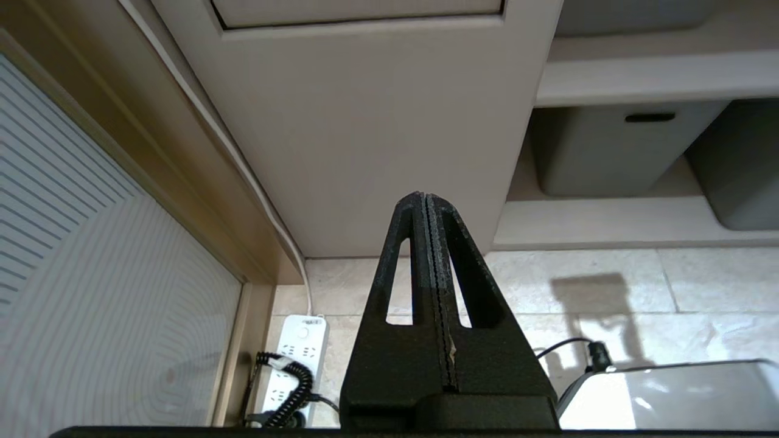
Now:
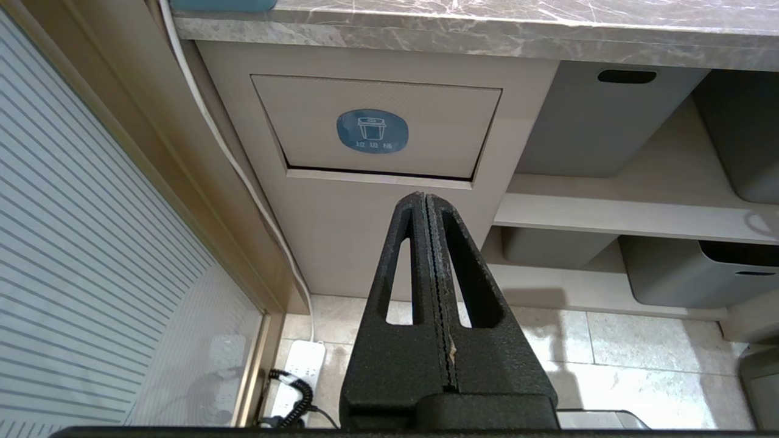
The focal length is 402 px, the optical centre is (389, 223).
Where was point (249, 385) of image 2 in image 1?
[228, 375]
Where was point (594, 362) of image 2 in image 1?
[677, 310]
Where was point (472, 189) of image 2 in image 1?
[504, 26]
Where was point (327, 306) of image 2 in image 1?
[325, 272]
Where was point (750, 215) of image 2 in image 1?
out of view
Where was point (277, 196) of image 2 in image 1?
[218, 86]
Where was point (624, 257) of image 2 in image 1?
[697, 176]
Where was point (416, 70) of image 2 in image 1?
out of view
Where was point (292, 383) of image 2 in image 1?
[285, 368]
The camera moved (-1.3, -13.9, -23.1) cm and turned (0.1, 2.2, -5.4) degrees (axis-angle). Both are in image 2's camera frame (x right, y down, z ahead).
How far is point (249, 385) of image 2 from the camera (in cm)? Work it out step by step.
Match in image 1: (228, 375)
Lens distortion: small
With the camera's turn undone = (228, 375) rotated by (-0.1, -2.2, 5.4) degrees = (196, 362)
Shift in x = 196 - 249 = -53 px
Pixels from centre = 196 - 389 = -193 px
Depth = (focal length * move right - pixels from centre * move ahead) / shift = (402 * (-1.3) - (-193) * (-23.1)) / (-53) = (-522.6 - 4458.3) / (-53) = -4980.9 / (-53) = 94.0 cm
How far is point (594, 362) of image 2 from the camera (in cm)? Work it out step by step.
Match in image 1: (677, 310)
Lens distortion: small
With the camera's turn undone = (677, 310) rotated by (-0.1, -2.2, 5.4) degrees = (645, 334)
Shift in x = 645 - 594 = 51 px
Pixels from centre = 645 - 389 = 256 px
Depth = (focal length * move right - pixels from centre * move ahead) / shift = (402 * (-1.3) - 256 * (-23.1)) / 51 = (-522.6 - (-5913.6)) / 51 = 5391 / 51 = 105.7 cm
